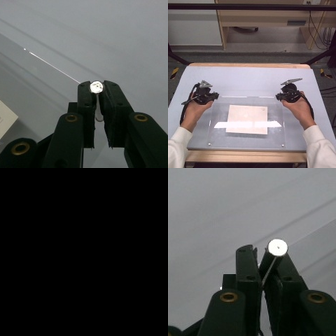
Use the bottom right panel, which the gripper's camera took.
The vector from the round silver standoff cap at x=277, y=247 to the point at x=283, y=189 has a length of 16.5 centimetres.
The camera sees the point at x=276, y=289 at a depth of 8.4 centimetres.
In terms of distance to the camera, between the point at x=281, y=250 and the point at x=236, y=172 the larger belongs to the point at x=236, y=172.
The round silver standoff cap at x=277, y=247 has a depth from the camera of 8.3 centimetres.
